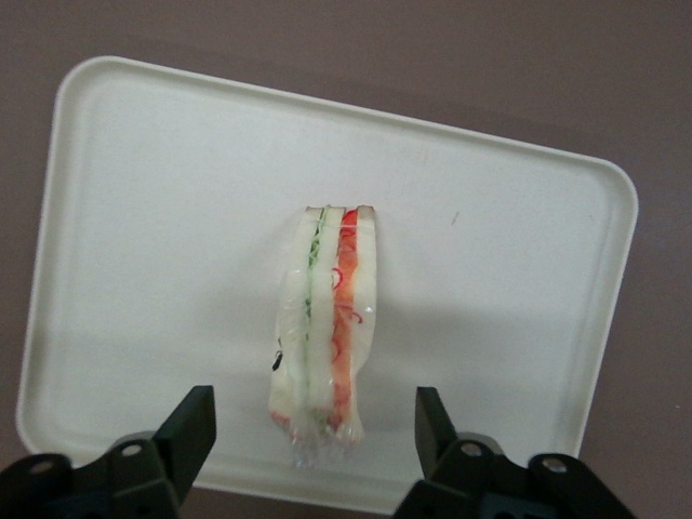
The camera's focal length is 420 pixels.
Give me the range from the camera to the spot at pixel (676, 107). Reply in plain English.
About 0.280 meters from the camera.
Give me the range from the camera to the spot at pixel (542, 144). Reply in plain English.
About 0.279 meters from the camera.
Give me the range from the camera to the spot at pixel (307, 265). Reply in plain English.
About 0.222 meters from the camera.
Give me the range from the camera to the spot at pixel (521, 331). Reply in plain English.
About 0.288 meters from the camera.
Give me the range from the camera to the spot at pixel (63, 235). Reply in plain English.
About 0.267 meters from the camera.
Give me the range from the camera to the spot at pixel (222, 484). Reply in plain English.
About 0.288 meters from the camera.
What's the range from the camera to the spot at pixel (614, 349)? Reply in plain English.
It's 0.294 meters away.
